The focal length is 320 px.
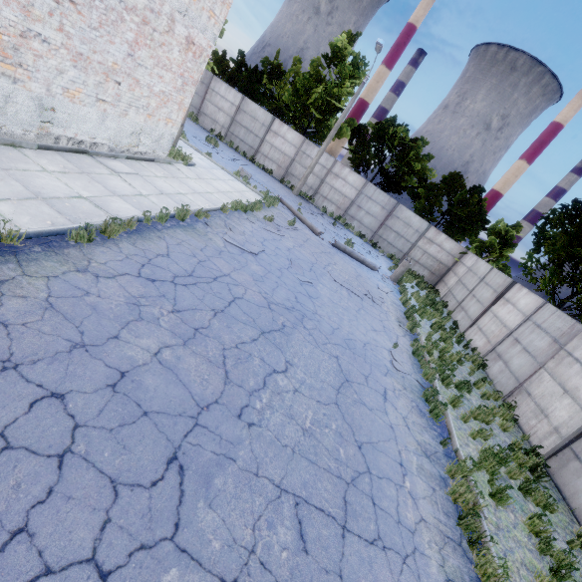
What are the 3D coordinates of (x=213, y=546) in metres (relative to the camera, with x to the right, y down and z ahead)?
(-0.77, 2.53, 3.18)

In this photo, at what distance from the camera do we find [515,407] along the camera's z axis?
34.3 ft

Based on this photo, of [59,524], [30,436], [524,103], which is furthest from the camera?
[524,103]

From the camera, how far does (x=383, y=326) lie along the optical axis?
1138 cm

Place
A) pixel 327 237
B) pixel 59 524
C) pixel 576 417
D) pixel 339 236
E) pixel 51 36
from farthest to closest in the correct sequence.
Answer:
pixel 339 236 → pixel 327 237 → pixel 576 417 → pixel 51 36 → pixel 59 524

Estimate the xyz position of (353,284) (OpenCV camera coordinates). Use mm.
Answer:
(2591, -285, 13379)

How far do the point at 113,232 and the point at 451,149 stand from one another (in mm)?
91391

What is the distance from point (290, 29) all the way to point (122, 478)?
101 m

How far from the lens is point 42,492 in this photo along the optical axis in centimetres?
275

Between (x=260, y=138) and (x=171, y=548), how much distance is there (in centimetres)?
2649

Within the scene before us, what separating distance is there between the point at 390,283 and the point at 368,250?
4718 millimetres

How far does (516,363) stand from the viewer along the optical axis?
1286 cm

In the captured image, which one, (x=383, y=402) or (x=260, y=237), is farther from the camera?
(x=260, y=237)

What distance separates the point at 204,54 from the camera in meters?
10.7

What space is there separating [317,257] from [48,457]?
11679 millimetres

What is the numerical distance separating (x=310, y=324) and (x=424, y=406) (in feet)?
11.6

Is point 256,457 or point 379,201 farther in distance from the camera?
point 379,201

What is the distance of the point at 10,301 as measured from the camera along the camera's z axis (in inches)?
157

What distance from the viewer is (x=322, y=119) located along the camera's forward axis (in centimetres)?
2524

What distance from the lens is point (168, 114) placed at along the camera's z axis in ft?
36.1

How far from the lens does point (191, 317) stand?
5.78 m

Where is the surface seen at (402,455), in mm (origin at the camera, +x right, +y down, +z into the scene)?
(2077, 3084, 6077)
